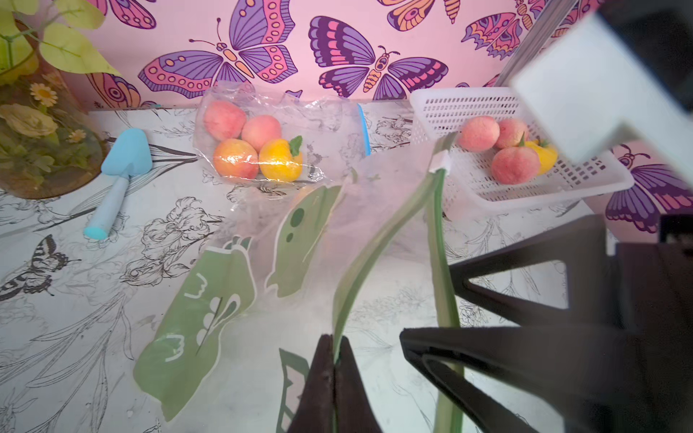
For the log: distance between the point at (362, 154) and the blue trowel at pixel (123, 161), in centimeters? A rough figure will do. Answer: 42
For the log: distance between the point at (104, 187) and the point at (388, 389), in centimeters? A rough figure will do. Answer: 50
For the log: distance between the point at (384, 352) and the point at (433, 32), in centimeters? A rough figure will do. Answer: 62
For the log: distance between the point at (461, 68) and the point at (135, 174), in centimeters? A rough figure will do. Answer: 77
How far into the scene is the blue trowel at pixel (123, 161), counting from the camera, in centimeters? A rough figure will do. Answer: 40
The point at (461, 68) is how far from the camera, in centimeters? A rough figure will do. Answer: 64
